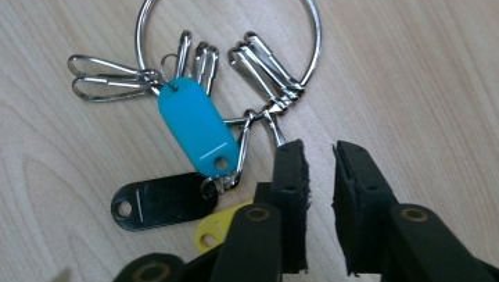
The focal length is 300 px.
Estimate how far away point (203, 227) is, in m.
0.13
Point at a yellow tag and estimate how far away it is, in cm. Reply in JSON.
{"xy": [218, 225], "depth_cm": 13.3}
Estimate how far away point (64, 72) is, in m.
0.14
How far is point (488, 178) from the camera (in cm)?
16.0
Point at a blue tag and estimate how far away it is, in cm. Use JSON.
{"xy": [197, 129], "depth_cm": 13.2}
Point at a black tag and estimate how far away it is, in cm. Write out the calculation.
Position in the image: (162, 202)
Edges: (111, 211), (217, 192)
Span in pixels = √((217 − 111)² + (211 − 192)²) = 108 px
Actual span ≈ 4.7 cm
Distance from the camera = focal length × actual span ÷ span in pixels = 300 × 4.7 ÷ 108 = 13.1 cm
